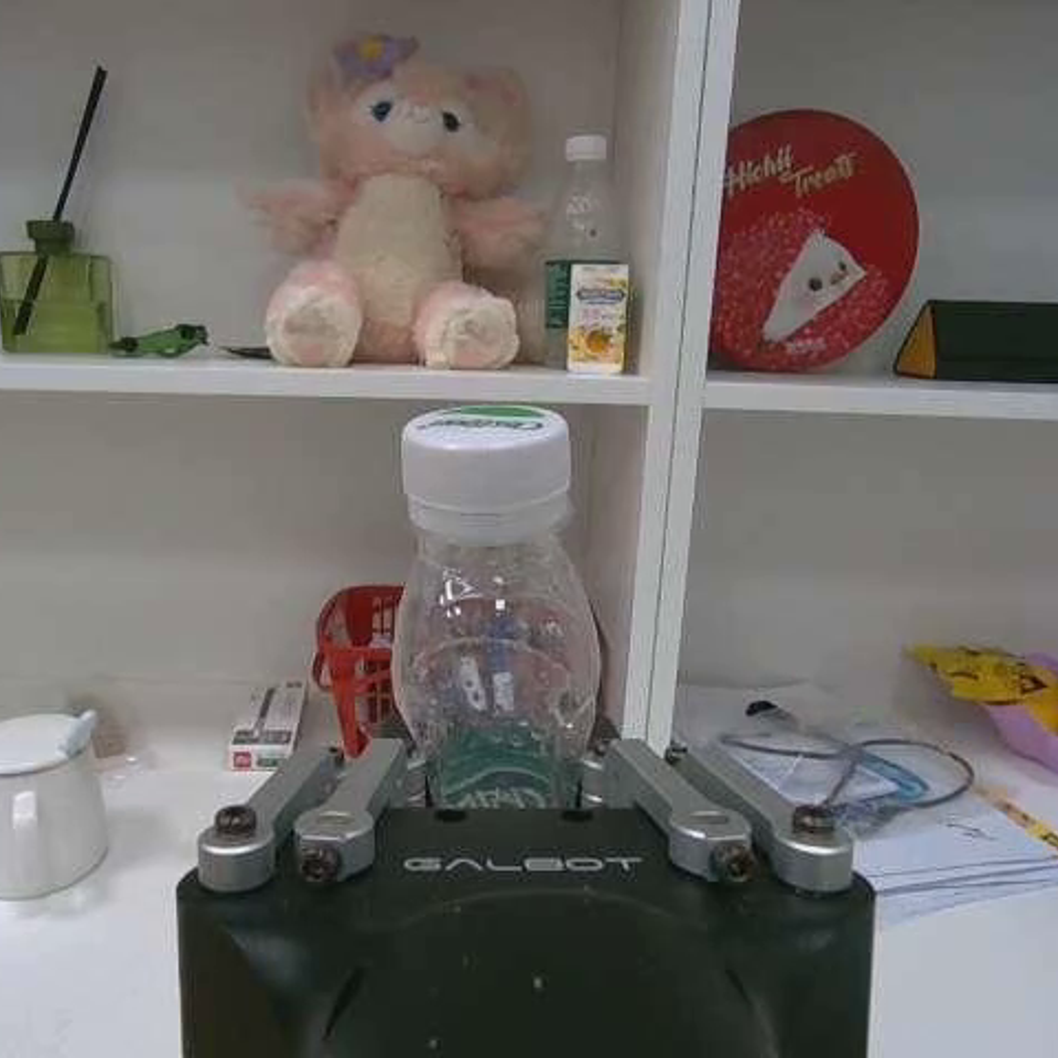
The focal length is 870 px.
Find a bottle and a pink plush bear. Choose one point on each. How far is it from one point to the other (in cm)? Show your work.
Bottle: pixel (585, 236), depth: about 66.7 cm
Pink plush bear: pixel (424, 144), depth: about 69.1 cm
Difference in the image plane: about 15.1 cm
Depth difference = 69.1 - 66.7 = 2.4 cm
Straight-line distance = sqrt(difference in the image plane^2 + depth difference^2) = sqrt(15.1^2 + 2.4^2) = 15.3 cm
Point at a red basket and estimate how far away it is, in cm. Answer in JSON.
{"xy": [351, 662], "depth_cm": 71.8}
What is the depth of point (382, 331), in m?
0.699
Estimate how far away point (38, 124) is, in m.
0.784
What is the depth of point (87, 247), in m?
0.813
